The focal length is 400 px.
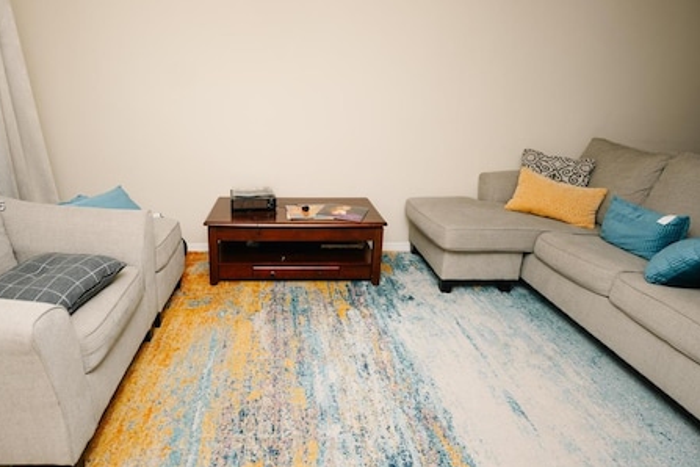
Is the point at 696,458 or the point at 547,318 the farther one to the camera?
the point at 547,318

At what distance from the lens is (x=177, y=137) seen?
2.89m

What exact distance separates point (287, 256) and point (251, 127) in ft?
3.43

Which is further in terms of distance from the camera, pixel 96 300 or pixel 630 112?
pixel 630 112

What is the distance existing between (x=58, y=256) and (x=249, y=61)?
1890mm

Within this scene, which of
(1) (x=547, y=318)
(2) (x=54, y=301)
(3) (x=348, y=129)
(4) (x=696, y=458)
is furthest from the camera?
(3) (x=348, y=129)

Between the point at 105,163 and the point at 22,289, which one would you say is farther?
the point at 105,163

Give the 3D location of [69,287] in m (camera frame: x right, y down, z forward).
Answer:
(-1.07, 0.20, 1.43)

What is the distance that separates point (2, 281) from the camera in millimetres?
1434

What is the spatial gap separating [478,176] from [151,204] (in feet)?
8.75

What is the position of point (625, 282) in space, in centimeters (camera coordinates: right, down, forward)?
(130, 22, 210)

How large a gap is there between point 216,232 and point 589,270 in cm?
215

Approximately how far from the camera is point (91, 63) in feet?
8.58

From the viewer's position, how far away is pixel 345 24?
2.85 m

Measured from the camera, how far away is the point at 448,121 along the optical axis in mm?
3228

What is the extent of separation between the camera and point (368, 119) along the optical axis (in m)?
3.11

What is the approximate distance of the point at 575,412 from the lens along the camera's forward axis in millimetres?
1904

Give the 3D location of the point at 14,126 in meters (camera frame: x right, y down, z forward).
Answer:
(-2.16, -0.69, 2.29)

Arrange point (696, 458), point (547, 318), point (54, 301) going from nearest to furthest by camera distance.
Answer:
point (54, 301) → point (696, 458) → point (547, 318)

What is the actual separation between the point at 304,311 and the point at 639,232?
1.92 metres

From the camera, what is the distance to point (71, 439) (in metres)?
1.25

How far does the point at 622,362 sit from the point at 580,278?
0.45 m

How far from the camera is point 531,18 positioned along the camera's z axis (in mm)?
3092
